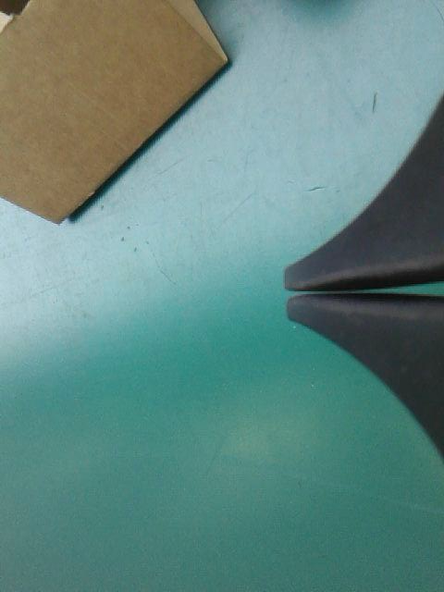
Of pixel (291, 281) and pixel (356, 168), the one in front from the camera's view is pixel (291, 281).
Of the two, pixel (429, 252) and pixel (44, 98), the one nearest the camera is pixel (429, 252).
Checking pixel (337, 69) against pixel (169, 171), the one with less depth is pixel (337, 69).
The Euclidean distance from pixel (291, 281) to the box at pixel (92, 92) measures 207 millimetres.
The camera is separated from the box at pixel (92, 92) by 264 millimetres.
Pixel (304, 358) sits 291 millimetres from the camera.
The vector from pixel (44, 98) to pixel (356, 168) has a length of 178 millimetres.
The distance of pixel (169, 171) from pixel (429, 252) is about 273 millimetres.
